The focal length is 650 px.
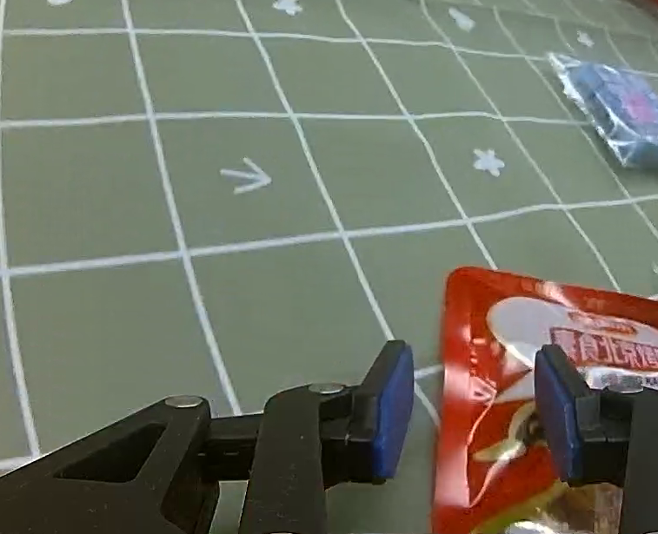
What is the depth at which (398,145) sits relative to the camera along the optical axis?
0.23 metres

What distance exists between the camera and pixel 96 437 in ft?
0.30

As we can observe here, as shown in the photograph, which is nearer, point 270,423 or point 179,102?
point 270,423

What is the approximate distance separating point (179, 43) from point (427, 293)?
128 millimetres

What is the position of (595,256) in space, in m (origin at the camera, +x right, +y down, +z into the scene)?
(0.100, -0.003, 0.231)

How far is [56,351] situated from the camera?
5.72 inches

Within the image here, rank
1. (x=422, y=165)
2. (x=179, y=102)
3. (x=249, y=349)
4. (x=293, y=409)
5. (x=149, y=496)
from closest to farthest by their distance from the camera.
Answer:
1. (x=149, y=496)
2. (x=293, y=409)
3. (x=249, y=349)
4. (x=179, y=102)
5. (x=422, y=165)

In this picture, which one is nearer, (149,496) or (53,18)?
(149,496)

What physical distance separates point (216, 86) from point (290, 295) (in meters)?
0.09

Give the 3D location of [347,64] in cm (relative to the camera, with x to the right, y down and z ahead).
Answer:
(0.6, -8.1, 25.4)

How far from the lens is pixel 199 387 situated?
0.503ft

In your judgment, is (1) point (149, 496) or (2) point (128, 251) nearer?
(1) point (149, 496)

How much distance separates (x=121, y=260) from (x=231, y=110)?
7.3 cm

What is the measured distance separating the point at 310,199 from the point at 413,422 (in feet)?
0.25

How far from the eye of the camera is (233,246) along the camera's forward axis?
18.2 cm

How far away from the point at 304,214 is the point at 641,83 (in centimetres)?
23.0

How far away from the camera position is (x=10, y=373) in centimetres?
13.7

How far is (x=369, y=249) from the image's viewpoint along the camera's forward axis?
0.648 ft

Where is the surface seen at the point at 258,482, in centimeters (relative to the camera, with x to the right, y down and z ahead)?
(-1.0, 2.7, 7.8)

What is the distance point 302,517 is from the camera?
7.2 centimetres

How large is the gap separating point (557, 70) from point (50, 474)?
0.31 meters

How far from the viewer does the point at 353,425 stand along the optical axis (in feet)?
0.34

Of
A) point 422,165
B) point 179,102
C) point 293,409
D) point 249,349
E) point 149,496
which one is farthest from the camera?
point 422,165
